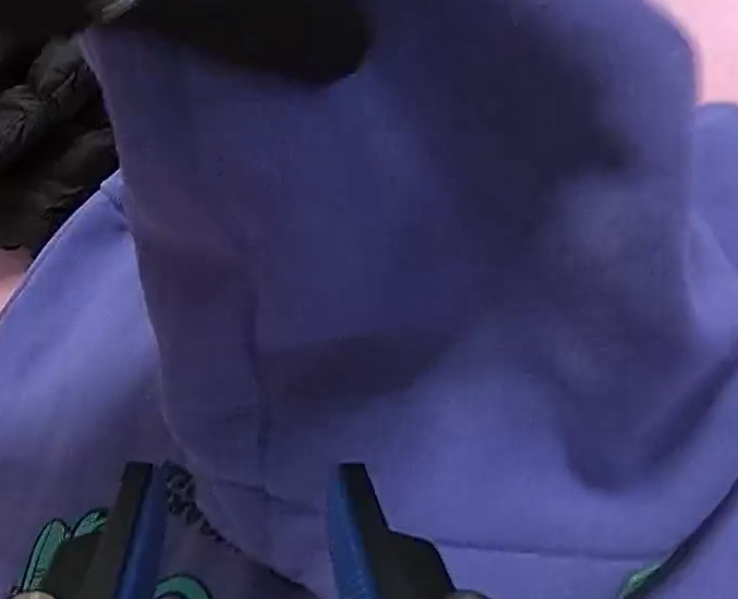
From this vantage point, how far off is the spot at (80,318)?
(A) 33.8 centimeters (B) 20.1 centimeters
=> (A)
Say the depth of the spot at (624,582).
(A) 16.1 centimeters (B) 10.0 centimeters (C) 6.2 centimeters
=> (A)
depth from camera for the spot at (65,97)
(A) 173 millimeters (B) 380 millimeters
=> (B)
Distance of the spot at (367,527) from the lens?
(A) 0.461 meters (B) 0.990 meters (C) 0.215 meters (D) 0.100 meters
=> (D)
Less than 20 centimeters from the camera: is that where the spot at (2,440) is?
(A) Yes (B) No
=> (B)
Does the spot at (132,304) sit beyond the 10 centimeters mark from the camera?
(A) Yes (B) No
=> (A)
